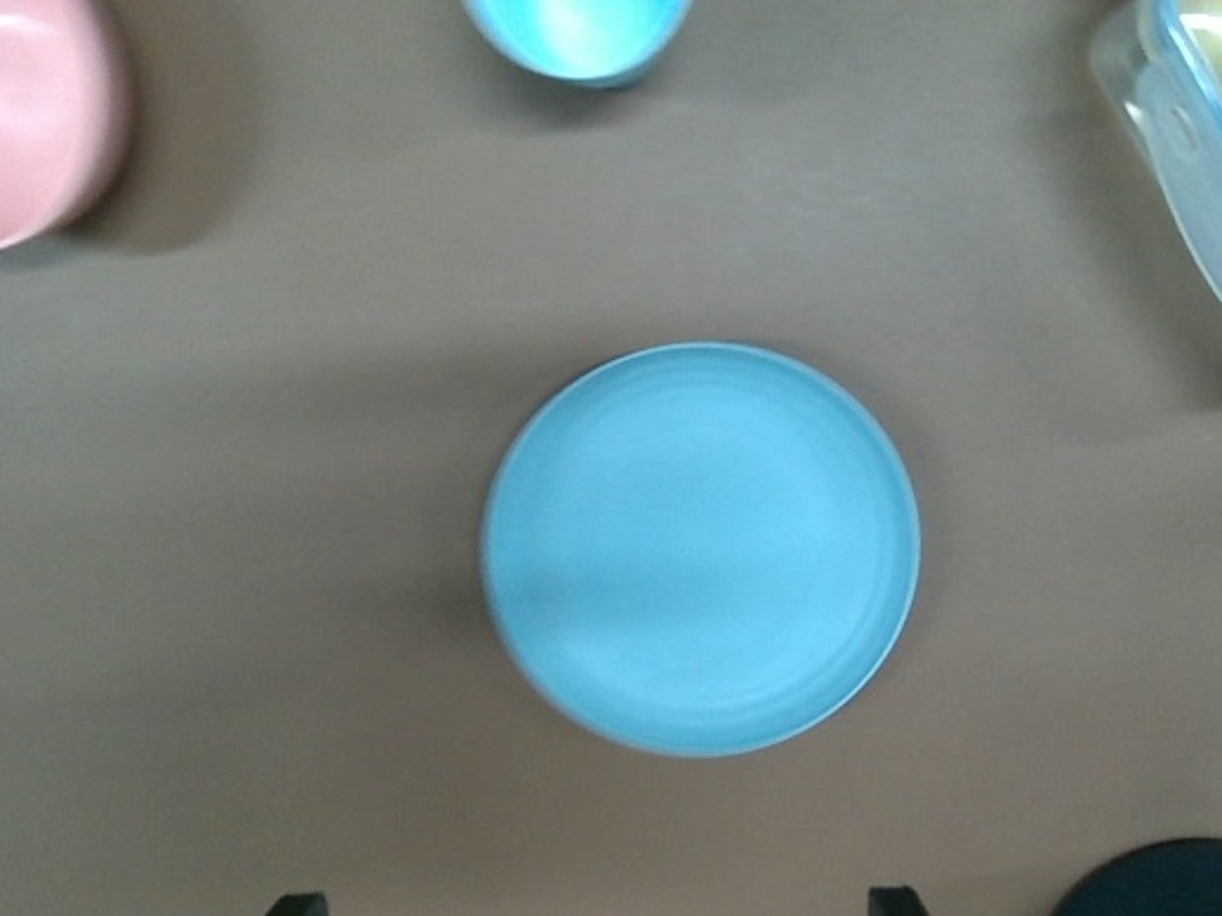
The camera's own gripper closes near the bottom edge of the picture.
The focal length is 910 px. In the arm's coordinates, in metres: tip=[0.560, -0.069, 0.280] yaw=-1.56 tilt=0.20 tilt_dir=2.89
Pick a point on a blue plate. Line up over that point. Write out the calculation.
Blue plate: pixel (702, 549)
Spot straight below the gripper: (664, 511)
Gap right in the picture ≈ 0.018 m
Gap up in the picture ≈ -0.019 m
Picture right, in the arm's axes = (cos(yaw), sin(yaw)) = (cos(-1.56), sin(-1.56)) = (0.011, -1.000)
Picture up, in the arm's axes = (-sin(yaw), cos(yaw)) = (1.000, 0.011)
Move = gap right × picture right + gap up × picture up = 0.018 × (0.011, -1.000) + (-0.019) × (1.000, 0.011) = (-0.019, -0.018) m
New position = tip + move = (0.560, -0.069) + (-0.019, -0.018) = (0.541, -0.087) m
Length of the move = √((-0.019)² + (-0.018)²) = 0.026 m
Lined up already (within 0.02 m)? 0.026 ≥ 0.02, so no
